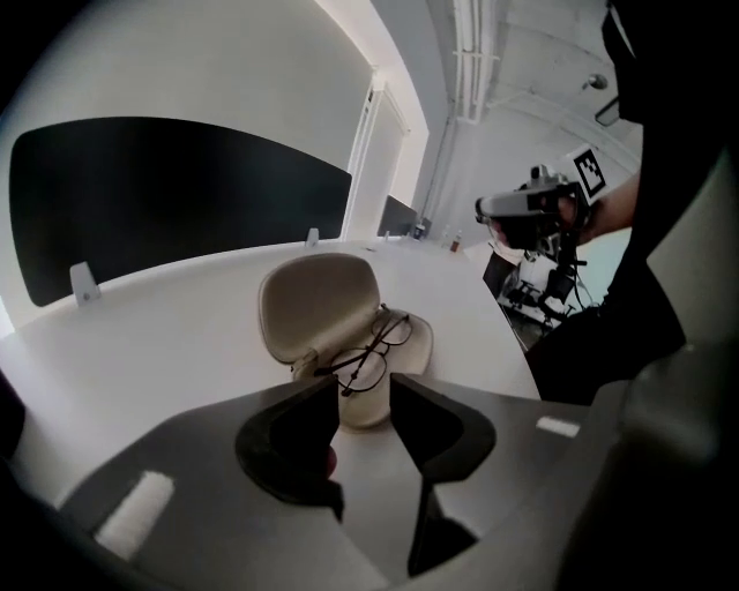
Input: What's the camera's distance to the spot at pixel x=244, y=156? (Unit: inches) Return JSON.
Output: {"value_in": 9.5}
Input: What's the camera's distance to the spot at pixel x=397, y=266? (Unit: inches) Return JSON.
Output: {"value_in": 21.8}
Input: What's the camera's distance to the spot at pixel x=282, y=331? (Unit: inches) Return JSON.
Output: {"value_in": 5.0}
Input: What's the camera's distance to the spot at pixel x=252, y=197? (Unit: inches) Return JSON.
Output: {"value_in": 11.9}
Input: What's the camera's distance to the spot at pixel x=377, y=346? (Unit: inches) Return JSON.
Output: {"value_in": 7.0}
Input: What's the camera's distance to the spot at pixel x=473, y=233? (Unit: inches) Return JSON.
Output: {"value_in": 104.8}
